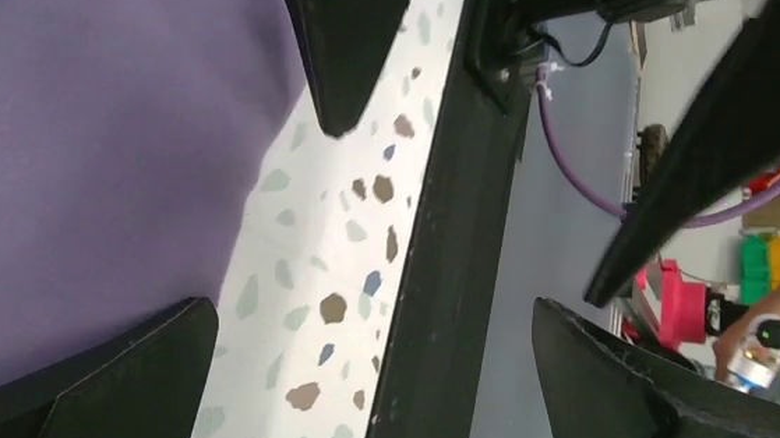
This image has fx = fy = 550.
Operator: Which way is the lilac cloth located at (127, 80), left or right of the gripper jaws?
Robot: I'd say left.
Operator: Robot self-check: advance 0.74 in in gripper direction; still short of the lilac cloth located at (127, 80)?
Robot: Yes
